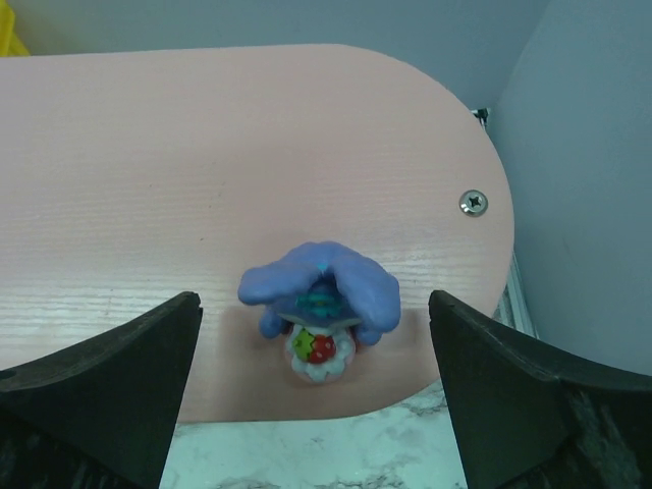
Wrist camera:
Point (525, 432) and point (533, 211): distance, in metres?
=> 0.510m
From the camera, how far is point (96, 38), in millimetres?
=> 464mm
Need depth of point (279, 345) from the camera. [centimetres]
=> 16.6cm
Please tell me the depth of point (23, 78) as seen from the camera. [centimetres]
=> 20.3cm
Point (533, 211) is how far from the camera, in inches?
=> 20.6in
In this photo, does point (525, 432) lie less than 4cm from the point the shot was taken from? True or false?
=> False
